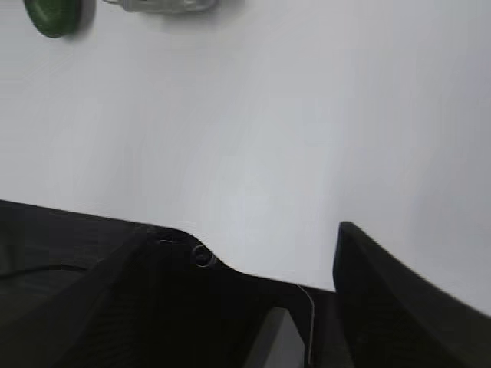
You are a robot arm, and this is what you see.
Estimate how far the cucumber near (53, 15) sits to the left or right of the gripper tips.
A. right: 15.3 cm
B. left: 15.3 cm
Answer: B.
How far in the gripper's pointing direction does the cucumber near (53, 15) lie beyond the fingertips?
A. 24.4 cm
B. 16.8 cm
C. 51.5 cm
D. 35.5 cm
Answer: A.
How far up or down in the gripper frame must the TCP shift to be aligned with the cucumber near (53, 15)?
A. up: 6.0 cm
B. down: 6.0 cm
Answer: A.
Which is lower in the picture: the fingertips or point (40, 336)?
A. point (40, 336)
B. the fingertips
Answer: A.
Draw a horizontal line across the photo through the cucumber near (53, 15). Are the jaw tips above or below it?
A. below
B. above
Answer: A.
